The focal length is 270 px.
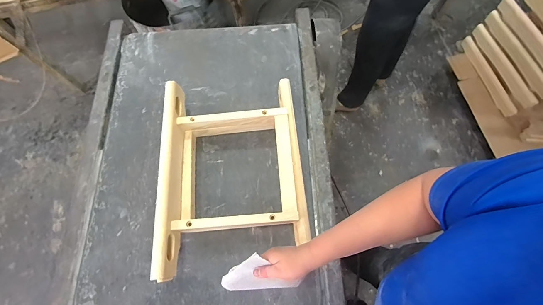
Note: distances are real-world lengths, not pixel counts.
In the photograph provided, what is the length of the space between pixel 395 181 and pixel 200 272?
1127 mm

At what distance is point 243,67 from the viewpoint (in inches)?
33.45

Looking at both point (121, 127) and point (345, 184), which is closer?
point (121, 127)

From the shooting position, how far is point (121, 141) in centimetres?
78.9

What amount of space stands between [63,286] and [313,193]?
2.231 feet

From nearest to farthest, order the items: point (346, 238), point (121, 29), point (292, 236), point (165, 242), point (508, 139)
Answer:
point (346, 238) → point (165, 242) → point (292, 236) → point (121, 29) → point (508, 139)

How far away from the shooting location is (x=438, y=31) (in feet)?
5.531

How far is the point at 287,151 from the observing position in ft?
2.160

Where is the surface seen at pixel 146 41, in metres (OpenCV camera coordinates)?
(-0.432, -0.385, 0.917)

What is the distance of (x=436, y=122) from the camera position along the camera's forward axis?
1495 mm

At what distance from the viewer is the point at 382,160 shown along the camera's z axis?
4.779 ft

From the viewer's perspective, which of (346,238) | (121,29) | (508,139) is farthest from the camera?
(508,139)

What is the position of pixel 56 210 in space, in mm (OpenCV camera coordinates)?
(-1175, 318, 1449)

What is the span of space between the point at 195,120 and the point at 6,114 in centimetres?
169.1

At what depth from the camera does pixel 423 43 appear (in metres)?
1.646

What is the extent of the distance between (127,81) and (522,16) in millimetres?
1622

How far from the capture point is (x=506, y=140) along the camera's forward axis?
4.356ft

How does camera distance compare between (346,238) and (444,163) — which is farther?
(444,163)

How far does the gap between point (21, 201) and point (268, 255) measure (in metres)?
1.760

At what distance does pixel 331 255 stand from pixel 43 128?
195.4 centimetres

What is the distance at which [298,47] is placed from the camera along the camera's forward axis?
34.92 inches

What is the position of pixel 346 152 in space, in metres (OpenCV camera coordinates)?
(0.425, 0.001, 1.498)
